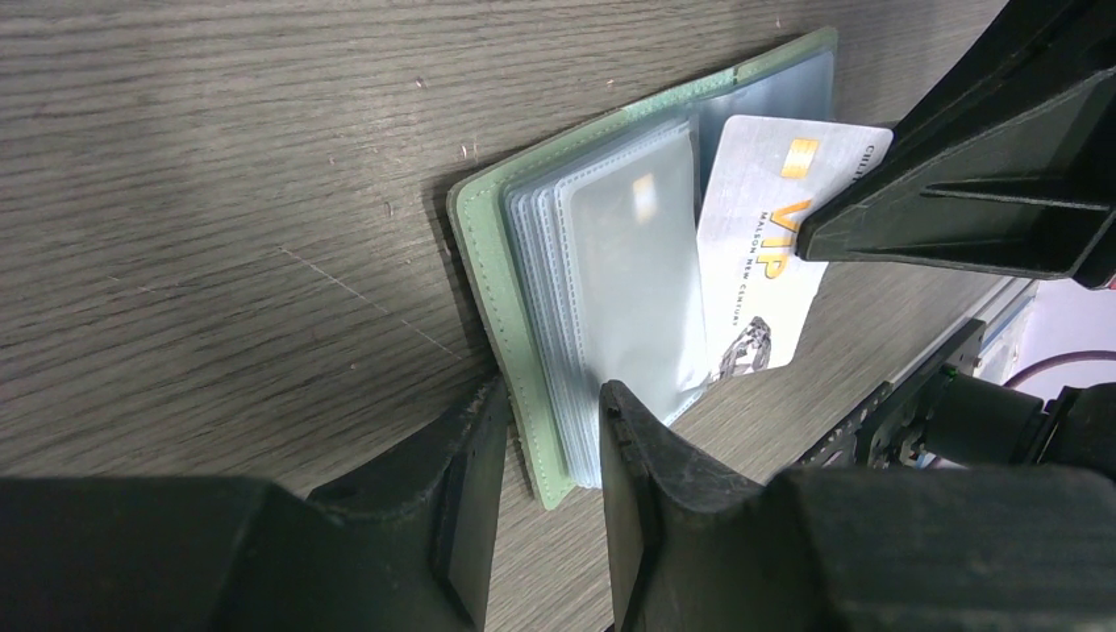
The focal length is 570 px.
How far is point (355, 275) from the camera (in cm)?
11.8
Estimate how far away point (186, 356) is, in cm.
10.2
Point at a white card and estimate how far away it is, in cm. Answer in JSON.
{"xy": [788, 163], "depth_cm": 16.1}
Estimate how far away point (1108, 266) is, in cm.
16.3
